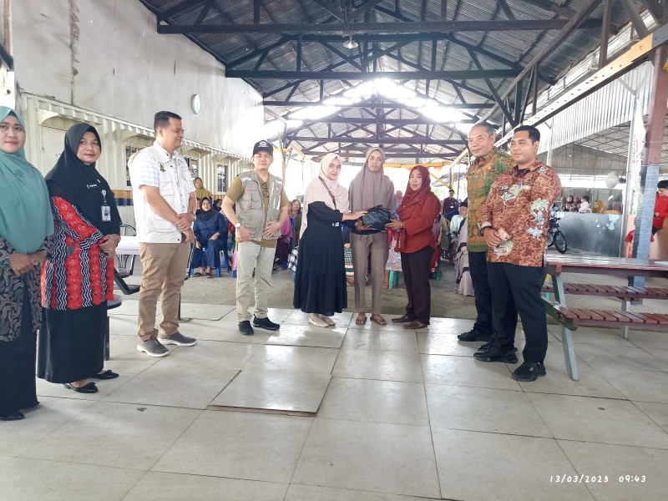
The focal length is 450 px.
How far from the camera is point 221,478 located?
165 cm

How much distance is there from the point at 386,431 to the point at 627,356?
215 cm

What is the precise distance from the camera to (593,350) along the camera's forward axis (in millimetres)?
3266

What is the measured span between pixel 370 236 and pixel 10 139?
2443 millimetres

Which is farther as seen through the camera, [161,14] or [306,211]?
[161,14]

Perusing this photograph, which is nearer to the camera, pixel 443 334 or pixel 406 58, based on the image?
pixel 443 334

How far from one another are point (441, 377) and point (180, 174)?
6.88 feet

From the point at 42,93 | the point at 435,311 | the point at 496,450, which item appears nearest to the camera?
the point at 496,450

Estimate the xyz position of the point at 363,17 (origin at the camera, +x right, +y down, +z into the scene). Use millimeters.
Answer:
(682, -5369, 10242)

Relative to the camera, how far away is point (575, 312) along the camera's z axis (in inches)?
106

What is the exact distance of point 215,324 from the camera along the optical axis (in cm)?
368

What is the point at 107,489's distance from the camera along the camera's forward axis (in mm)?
1564

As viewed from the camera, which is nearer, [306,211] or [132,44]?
[306,211]

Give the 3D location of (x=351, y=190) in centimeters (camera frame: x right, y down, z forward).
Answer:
(14, -50, 377)

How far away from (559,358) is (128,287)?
3065mm

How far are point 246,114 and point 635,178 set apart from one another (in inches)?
380

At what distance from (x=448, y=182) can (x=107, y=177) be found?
17.8m

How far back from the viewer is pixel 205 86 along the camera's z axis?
384 inches

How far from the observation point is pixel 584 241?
976 cm

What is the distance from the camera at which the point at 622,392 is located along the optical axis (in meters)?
2.53

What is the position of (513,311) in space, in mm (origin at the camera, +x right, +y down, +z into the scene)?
(1171, 401, 2910)

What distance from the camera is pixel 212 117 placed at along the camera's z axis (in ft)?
33.8

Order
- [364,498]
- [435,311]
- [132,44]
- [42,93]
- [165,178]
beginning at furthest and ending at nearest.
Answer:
[132,44] → [42,93] → [435,311] → [165,178] → [364,498]
